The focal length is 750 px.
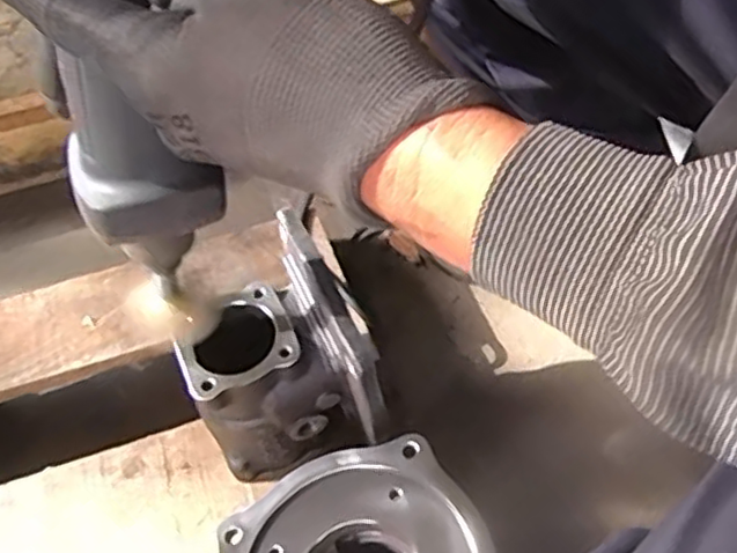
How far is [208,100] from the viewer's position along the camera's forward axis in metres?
0.230

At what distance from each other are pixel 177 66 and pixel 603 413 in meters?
0.558

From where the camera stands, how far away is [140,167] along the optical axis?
342mm

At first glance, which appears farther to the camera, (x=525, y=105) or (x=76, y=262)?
(x=76, y=262)

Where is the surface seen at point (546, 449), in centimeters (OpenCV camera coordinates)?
(16.2, 15.7, 67.5)

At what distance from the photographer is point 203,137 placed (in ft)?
0.796

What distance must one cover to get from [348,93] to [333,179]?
2.7 cm

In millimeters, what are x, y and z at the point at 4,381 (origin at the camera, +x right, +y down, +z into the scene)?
(-285, 82, 608)

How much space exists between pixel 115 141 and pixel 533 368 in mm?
484

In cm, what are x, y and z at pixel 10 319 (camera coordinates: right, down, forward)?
(-29.4, 3.6, 64.2)

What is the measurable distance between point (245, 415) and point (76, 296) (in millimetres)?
249

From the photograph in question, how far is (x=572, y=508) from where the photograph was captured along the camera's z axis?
0.645m

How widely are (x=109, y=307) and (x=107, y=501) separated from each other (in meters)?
0.169

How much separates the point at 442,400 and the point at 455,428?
0.029 meters

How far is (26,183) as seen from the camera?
33.58 inches

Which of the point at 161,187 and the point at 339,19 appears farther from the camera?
the point at 161,187

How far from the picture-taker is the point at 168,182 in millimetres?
351

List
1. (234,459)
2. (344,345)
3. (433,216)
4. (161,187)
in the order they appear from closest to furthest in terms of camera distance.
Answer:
(433,216), (161,187), (344,345), (234,459)

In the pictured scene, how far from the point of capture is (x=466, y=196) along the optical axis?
21.2 cm

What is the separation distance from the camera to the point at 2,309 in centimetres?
64.7

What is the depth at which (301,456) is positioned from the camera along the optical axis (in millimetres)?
560

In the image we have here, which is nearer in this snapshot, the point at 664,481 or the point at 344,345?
the point at 344,345

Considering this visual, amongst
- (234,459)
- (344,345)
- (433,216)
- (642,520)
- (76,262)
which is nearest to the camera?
(433,216)
